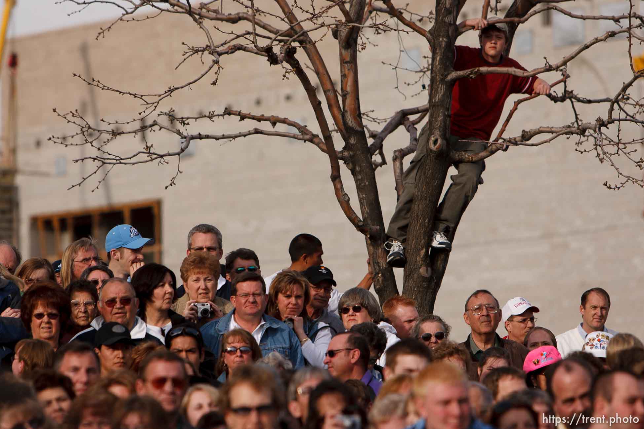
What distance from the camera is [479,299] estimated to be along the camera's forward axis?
1744 centimetres

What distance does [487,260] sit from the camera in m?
37.9

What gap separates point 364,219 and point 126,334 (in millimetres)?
4373

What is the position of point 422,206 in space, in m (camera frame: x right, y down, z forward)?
(0.84, -0.07, 17.19)

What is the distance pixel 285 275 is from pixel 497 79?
2750 millimetres

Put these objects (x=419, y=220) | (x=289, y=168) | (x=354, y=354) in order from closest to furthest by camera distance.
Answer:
(x=354, y=354) → (x=419, y=220) → (x=289, y=168)

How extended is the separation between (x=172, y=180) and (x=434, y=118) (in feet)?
8.14

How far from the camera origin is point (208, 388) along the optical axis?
1193 centimetres

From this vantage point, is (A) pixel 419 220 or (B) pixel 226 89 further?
(B) pixel 226 89

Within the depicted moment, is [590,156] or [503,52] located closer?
[503,52]

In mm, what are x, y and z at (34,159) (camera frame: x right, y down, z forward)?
(-7046, -1340, 50219)

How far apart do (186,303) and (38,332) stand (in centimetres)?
212

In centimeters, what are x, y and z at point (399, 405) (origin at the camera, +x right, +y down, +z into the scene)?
(42, 103, 1107)

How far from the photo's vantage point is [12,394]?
10781mm

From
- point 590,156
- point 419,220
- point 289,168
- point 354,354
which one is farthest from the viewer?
point 289,168

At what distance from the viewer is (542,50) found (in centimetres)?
3684

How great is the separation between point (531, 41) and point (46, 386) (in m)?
26.0

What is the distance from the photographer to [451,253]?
127 ft

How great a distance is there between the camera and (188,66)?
45.3 m

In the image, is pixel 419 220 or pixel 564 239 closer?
pixel 419 220

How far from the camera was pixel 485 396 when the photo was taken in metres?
12.0

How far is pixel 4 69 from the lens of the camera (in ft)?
169

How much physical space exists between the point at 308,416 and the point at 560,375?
1.72m
